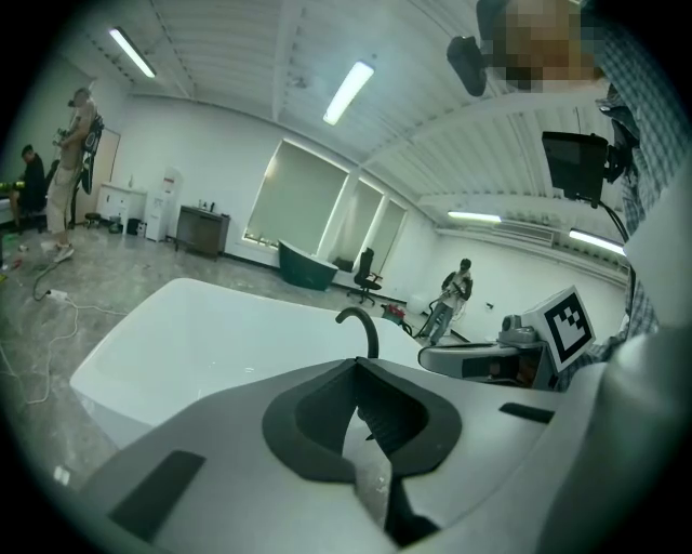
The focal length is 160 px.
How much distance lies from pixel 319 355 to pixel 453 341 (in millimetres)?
3615

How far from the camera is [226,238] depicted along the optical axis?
274.4 cm

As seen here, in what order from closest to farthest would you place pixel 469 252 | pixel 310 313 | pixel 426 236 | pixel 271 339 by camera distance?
pixel 271 339, pixel 310 313, pixel 469 252, pixel 426 236

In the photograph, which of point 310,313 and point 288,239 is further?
point 288,239

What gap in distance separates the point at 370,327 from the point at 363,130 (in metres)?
3.209

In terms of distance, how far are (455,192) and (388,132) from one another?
6.235ft

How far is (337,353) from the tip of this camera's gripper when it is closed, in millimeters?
1069

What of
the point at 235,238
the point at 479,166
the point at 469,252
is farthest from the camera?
the point at 469,252

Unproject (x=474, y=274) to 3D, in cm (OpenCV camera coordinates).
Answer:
(324.1, -3.4, 372.9)

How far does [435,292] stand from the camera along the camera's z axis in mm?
4590

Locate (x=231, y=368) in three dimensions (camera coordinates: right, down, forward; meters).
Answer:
(-0.659, 0.515, 0.718)

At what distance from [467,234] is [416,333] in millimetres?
2944

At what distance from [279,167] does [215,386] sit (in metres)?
3.671

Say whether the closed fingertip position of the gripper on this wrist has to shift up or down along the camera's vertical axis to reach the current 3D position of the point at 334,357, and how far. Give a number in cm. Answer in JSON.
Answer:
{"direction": "down", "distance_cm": 50.6}

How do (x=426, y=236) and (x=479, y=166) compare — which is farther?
(x=426, y=236)

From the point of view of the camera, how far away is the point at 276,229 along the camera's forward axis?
3.226 m

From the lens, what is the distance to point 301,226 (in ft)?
11.234

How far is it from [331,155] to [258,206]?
6.278 ft

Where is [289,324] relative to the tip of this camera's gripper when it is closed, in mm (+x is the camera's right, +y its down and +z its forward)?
(-376, 236, 811)

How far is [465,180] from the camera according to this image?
238.9 centimetres

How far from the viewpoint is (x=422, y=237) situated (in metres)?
4.696

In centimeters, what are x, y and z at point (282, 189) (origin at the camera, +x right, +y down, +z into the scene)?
(-141.4, -177.9, 302.7)

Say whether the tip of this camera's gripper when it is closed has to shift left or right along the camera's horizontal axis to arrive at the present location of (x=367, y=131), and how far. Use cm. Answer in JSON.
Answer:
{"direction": "right", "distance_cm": 26.5}

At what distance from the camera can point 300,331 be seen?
94.8 cm

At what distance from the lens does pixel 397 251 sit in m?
4.503

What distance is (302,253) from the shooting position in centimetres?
292.6
